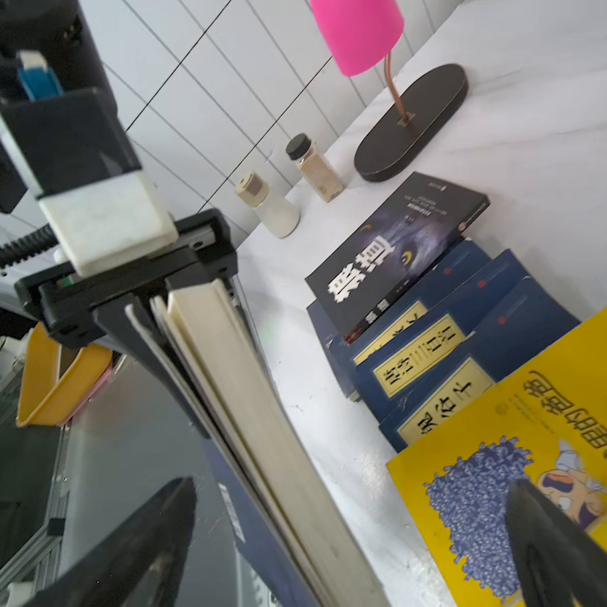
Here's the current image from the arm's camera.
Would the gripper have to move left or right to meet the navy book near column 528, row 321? right
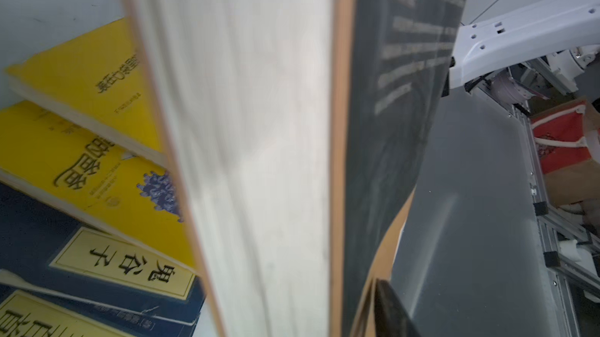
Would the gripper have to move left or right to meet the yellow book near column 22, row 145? left
